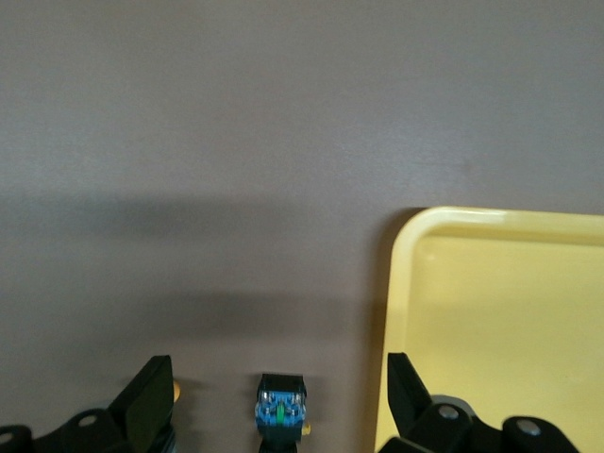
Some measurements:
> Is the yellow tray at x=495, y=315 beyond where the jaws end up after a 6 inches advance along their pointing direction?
no
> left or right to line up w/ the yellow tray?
right
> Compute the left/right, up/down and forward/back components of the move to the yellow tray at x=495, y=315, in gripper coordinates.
right by 6.4 inches / down by 0.9 inches / forward by 4.7 inches
